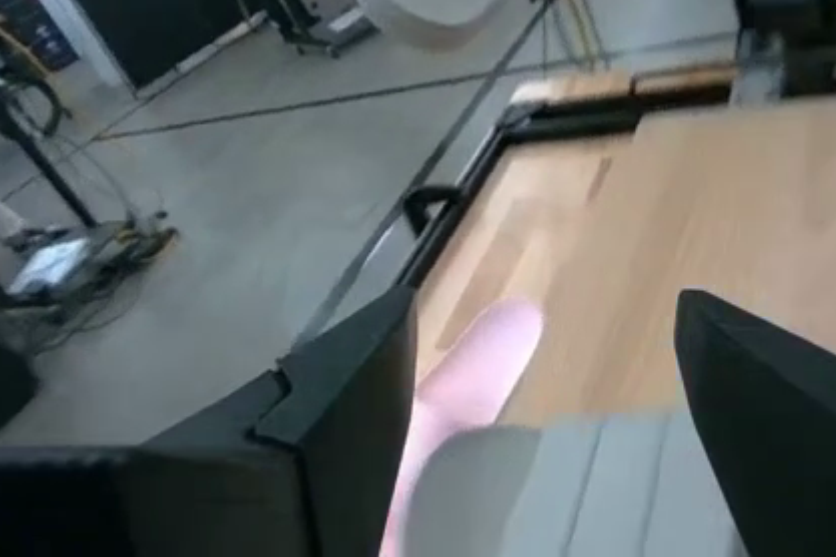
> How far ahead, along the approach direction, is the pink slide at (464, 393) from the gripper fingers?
0.327 m
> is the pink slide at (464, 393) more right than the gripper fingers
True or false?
False
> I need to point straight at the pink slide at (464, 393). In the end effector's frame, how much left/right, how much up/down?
Left by 0.031 m; down by 0.257 m
